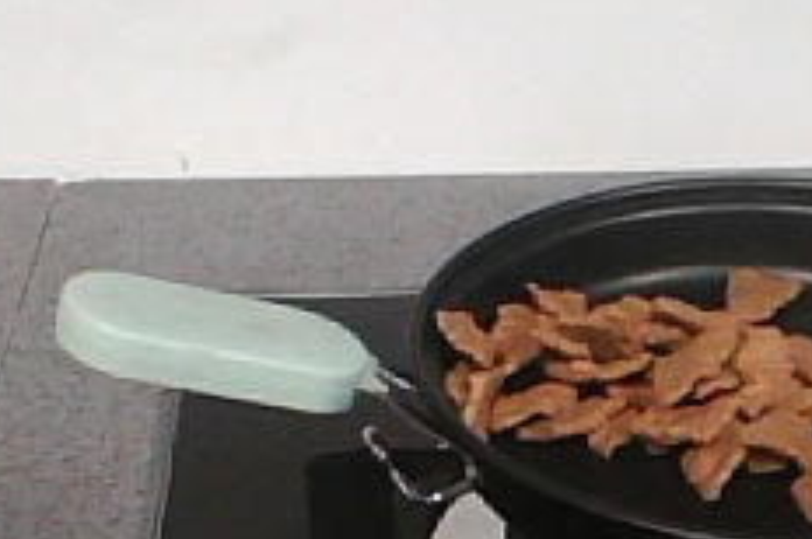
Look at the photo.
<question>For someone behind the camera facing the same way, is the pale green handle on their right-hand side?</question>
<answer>no</answer>
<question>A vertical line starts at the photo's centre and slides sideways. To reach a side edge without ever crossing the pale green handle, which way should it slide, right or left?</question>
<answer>right</answer>
